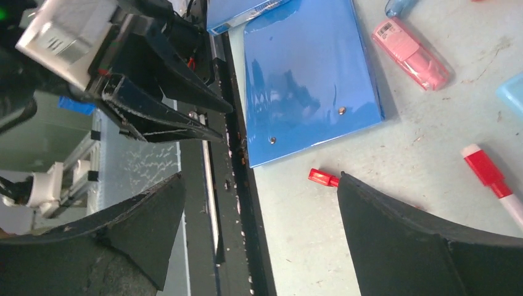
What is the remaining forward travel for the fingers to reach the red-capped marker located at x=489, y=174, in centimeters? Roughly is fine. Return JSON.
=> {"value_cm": 2}
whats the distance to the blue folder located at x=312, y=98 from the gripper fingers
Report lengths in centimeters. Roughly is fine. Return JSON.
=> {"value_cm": 16}
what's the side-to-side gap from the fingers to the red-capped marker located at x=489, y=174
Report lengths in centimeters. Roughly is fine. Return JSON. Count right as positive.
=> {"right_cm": 16}
